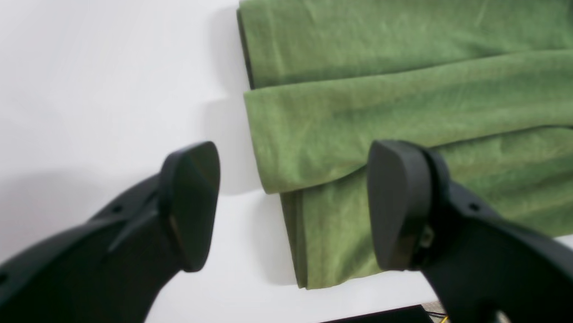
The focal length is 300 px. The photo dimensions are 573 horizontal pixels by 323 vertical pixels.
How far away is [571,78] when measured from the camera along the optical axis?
17.3cm

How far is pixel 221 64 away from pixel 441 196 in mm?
154

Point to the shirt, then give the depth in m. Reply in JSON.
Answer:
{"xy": [439, 103], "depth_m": 0.180}

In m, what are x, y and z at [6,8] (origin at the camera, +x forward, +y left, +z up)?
(0.197, 0.172, 0.094)

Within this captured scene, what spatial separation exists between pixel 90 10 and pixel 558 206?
318mm

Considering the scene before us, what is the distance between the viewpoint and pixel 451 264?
7.5cm

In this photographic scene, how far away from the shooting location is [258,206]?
0.196 metres

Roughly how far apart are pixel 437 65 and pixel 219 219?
0.544ft

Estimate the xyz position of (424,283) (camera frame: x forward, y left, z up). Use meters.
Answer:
(0.196, -0.094, -0.083)

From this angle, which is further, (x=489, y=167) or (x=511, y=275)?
(x=489, y=167)

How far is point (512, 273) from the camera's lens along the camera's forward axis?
57mm

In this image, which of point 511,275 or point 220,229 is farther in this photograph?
point 220,229

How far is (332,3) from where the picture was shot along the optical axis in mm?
182

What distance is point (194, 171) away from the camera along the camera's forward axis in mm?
95

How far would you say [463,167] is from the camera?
180 millimetres

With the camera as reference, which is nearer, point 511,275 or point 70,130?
point 511,275

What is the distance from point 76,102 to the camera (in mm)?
199

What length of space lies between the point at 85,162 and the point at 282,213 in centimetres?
13.2
